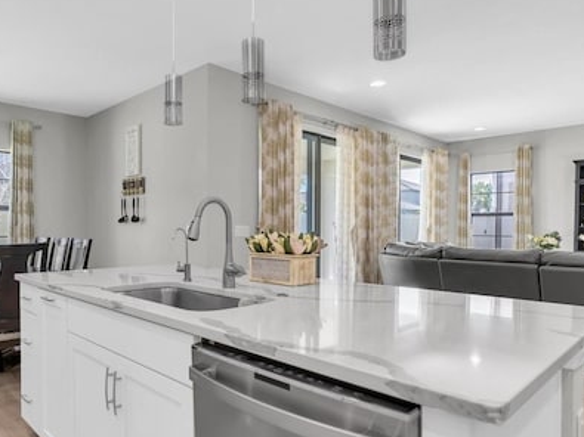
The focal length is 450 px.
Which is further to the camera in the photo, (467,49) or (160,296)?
(467,49)

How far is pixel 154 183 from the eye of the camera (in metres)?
4.89

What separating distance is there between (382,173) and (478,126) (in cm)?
190

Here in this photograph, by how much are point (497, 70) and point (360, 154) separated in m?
1.85

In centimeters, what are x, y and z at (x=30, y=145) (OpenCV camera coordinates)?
(-330, -93, 532)

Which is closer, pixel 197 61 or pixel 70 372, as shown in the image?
pixel 70 372

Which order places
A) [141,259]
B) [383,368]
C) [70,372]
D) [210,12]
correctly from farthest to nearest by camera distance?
1. [141,259]
2. [210,12]
3. [70,372]
4. [383,368]

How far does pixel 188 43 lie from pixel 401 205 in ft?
15.2

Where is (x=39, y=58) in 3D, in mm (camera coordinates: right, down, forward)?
(-2331, -1482, 3941)

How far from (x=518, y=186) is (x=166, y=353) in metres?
7.83

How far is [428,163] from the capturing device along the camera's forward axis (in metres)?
7.93

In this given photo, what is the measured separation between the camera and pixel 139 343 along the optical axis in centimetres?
137

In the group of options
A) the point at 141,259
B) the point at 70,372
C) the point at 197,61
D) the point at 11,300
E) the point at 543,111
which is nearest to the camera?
the point at 70,372

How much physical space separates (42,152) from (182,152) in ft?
7.79

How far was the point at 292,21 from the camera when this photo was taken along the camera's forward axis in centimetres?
357

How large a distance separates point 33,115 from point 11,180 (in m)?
0.92

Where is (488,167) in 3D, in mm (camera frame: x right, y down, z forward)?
(3311, -851, 8403)

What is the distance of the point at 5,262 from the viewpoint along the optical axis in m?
2.59

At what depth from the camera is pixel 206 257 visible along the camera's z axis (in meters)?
4.39

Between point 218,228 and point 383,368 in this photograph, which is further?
point 218,228

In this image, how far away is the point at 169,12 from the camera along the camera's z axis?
330 centimetres

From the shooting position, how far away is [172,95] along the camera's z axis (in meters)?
2.34

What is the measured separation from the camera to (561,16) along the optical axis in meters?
3.79
